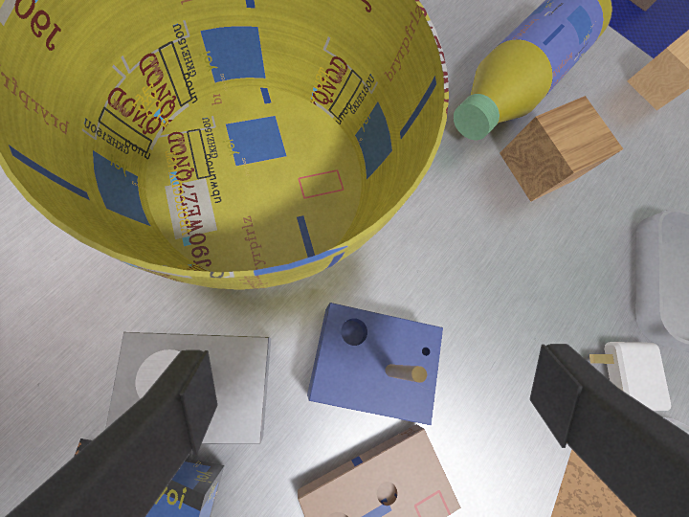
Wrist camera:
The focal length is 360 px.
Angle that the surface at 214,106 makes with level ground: 0°
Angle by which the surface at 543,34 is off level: 9°
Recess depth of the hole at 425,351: 0.3 inches
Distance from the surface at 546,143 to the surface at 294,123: 7.2 inches
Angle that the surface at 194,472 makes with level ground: 90°
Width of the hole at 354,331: 0.6 inches
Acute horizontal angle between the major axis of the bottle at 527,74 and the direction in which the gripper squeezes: 47°
